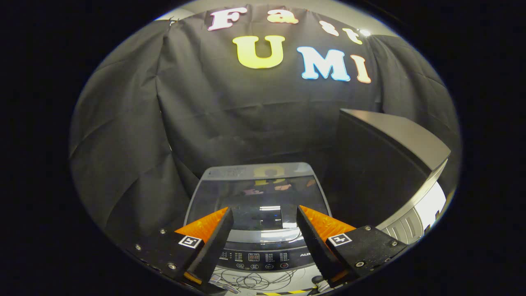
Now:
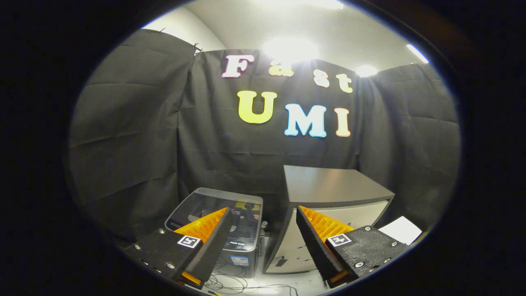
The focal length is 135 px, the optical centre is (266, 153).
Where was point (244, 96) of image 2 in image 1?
[243, 42]
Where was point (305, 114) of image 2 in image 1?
[323, 57]
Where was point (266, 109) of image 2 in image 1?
[274, 52]
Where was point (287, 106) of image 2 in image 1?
[299, 48]
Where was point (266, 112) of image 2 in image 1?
[274, 55]
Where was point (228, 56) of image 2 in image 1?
[213, 13]
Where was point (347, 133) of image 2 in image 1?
[368, 80]
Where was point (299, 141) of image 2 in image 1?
[321, 86]
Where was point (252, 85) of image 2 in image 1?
[250, 31]
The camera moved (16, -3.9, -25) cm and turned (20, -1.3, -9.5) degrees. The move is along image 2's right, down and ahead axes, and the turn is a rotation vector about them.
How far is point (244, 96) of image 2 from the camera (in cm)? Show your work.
Same point in image 1: (243, 42)
Lens distortion: too large to triangulate
Depth ≈ 100.4 cm
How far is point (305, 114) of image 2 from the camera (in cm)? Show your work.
Same point in image 1: (323, 57)
Lens distortion: too large to triangulate
Depth ≈ 105.8 cm
